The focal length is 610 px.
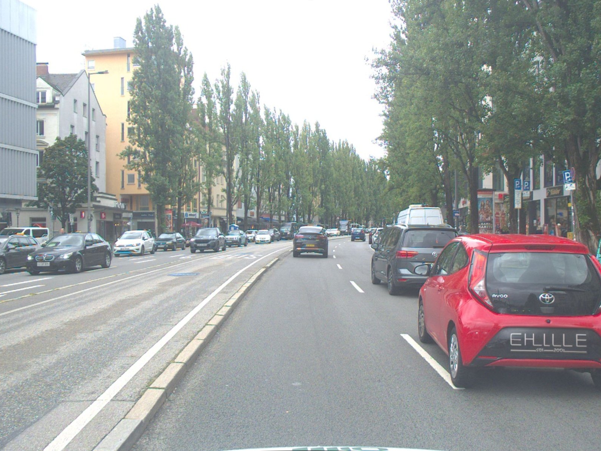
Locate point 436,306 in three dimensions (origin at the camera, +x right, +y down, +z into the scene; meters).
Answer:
(1.67, 0.95, 7.46)

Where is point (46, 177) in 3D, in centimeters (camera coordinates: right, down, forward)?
(-2812, -501, 6740)

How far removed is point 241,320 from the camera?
987 centimetres

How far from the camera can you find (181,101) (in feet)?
233

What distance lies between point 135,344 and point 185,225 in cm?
7164

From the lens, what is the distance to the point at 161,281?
1581 centimetres

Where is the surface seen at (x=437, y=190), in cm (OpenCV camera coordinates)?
(1206, -293, 5333)

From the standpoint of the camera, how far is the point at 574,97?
19.6 m

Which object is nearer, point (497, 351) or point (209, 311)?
point (497, 351)

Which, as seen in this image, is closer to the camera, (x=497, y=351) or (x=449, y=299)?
(x=497, y=351)

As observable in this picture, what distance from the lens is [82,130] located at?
73339mm

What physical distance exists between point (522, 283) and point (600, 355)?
1079mm

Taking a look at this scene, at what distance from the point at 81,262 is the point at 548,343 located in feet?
66.5

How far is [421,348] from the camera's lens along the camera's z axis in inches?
305

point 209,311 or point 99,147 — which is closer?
point 209,311

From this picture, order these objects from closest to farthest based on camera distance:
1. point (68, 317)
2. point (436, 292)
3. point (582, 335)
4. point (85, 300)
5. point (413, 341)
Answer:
point (582, 335) < point (436, 292) < point (413, 341) < point (68, 317) < point (85, 300)

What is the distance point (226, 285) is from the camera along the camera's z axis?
14761 millimetres

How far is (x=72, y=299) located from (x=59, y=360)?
610cm

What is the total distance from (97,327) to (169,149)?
200 ft

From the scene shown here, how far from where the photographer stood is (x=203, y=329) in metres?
8.46

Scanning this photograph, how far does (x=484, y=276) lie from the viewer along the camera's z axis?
5588 millimetres

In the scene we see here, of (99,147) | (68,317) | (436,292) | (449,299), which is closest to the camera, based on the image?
(449,299)

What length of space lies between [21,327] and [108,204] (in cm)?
6762
